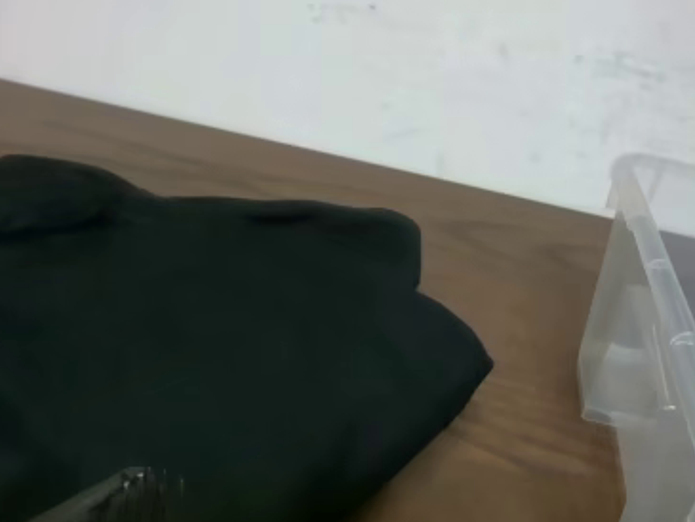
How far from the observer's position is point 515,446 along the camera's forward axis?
12.84 inches

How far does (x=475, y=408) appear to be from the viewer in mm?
348

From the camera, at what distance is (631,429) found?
1.091 feet

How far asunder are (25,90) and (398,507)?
59.3cm

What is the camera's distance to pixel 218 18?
604 mm

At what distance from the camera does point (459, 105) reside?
22.83 inches

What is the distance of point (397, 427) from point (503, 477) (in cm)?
10.1

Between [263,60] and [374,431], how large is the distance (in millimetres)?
460

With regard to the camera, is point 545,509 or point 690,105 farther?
point 690,105

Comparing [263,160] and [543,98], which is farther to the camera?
[263,160]

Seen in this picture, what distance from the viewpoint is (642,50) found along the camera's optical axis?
0.51 metres

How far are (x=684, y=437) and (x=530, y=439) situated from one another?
169 mm

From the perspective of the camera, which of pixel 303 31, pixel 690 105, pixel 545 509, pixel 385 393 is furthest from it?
pixel 303 31

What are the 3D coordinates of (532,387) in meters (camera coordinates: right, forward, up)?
(0.114, 0.368, -0.078)

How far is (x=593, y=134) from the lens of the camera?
556mm

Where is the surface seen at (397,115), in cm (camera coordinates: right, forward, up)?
(5.0, 60.1, 14.0)

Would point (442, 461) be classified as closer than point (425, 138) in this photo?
Yes

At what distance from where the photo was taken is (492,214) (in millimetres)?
565

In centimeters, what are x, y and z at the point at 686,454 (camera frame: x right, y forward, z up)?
(10.2, 17.1, -5.8)

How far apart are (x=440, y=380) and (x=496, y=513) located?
3.31 inches

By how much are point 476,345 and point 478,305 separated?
16.4 cm

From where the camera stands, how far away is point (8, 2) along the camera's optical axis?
0.65m

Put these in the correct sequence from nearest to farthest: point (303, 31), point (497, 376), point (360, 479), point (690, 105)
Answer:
point (360, 479)
point (497, 376)
point (690, 105)
point (303, 31)
